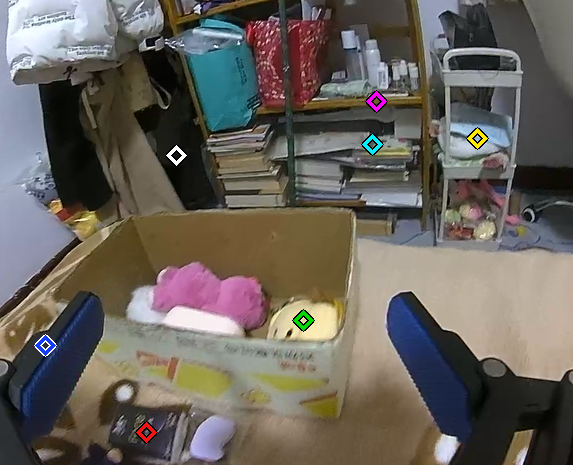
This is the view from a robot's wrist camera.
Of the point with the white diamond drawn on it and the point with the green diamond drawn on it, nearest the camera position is the point with the green diamond drawn on it.
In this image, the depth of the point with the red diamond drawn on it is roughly 241 millimetres.
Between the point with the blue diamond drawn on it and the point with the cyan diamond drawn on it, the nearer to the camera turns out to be the point with the blue diamond drawn on it.
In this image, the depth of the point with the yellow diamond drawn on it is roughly 726 millimetres.
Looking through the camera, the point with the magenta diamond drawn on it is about 861 millimetres away.
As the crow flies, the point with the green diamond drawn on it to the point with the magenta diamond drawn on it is 770 millimetres.
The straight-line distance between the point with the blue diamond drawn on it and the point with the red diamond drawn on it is 227 millimetres.
